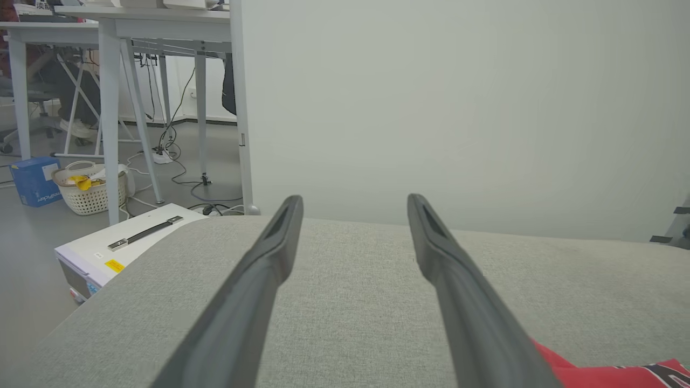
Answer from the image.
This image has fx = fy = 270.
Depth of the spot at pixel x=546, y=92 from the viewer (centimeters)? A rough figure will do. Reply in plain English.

From the viewpoint of this photo, the spot at pixel x=546, y=92 is 54 cm away.

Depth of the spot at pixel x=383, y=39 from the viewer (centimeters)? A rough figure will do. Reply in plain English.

From the viewpoint of this photo, the spot at pixel x=383, y=39 is 54 cm away.

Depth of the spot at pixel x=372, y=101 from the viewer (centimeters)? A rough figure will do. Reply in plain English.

From the viewpoint of this photo, the spot at pixel x=372, y=101 is 59 cm away.

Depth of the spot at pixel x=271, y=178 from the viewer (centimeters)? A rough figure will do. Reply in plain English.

From the viewpoint of this photo, the spot at pixel x=271, y=178 is 69 cm away.

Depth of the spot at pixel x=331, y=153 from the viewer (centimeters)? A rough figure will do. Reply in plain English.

From the viewpoint of this photo, the spot at pixel x=331, y=153 is 64 cm away.

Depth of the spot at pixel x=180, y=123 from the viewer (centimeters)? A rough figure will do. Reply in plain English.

From the viewpoint of this photo, the spot at pixel x=180, y=123 is 253 cm away.

